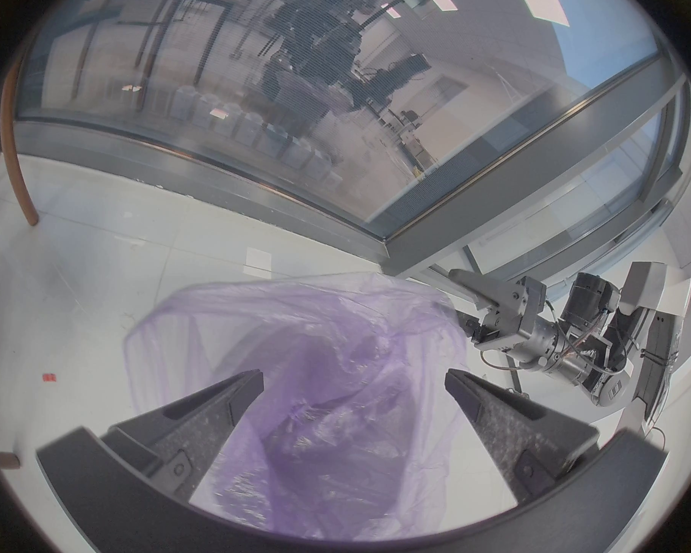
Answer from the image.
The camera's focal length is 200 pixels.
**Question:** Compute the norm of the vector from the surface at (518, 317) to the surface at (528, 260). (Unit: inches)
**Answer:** 73 in

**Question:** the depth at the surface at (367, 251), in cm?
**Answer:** 69 cm

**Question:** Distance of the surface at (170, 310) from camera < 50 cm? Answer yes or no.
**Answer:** Yes

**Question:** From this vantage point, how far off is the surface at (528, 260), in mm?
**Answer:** 1330 mm

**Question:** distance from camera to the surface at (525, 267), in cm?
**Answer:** 133 cm

